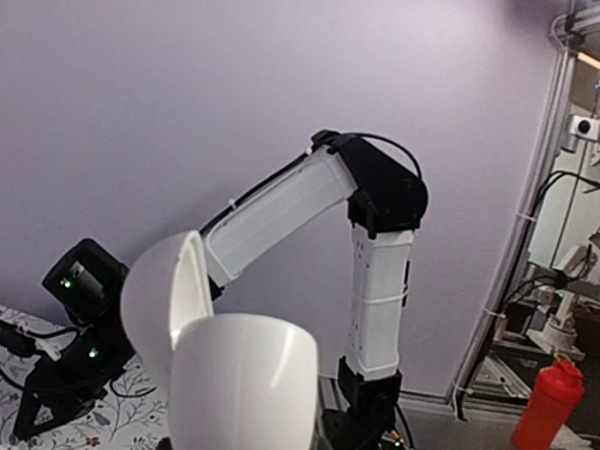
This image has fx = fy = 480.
Q: Ranking the spot at (x=85, y=165) and the charging case located at (x=243, y=411) by distance from the camera, which comes out farther?
1) the charging case located at (x=243, y=411)
2) the spot at (x=85, y=165)
A: 2
Q: How far is the spot at (x=140, y=81) away from the charging case located at (x=243, y=411)?
1) 74.3cm
2) 26.7cm
3) 37.6cm
4) 52.8cm
A: 1
Q: In this picture, how far from the camera is the spot at (x=353, y=89)?
1) 74.5cm
2) 132.5cm
A: 1
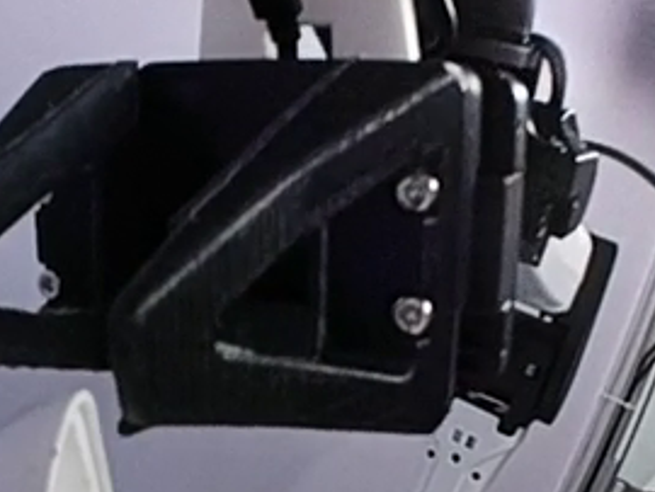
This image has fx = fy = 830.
Q: Ranking the spot at (x=98, y=52) and the spot at (x=226, y=76) by distance from the camera, which comes out farther?
1) the spot at (x=226, y=76)
2) the spot at (x=98, y=52)
A: 2
Q: How far is the spot at (x=612, y=86) away from the spot at (x=226, y=76)?
1) 77.3cm
2) 37.5cm
3) 18.2cm
A: 1
Q: In this picture, how far from the camera is the spot at (x=229, y=6)?
1) 17.7cm
2) 10.9cm
3) 28.6cm
A: 1
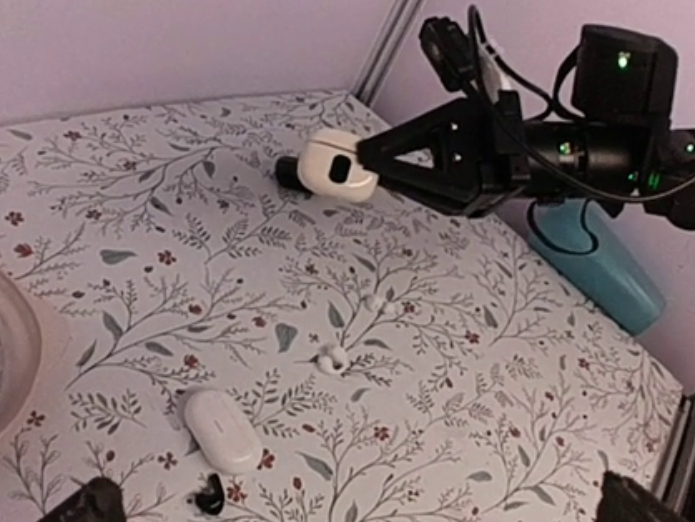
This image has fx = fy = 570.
Q: Ranking the held case located at (x=331, y=163) and the spot at (x=647, y=10) by distance from the camera, which comes out farther?
1) the spot at (x=647, y=10)
2) the held case located at (x=331, y=163)
A: 1
Q: How far is the spot at (x=478, y=516) away from the held case located at (x=331, y=163)?
1) 136.0cm
2) 63.3cm
3) 29.4cm
4) 292.5cm
A: 3
Q: In this picture, how far from the camera is the spot at (x=591, y=359)?
1) 32.7cm
2) 63.7cm
A: 2
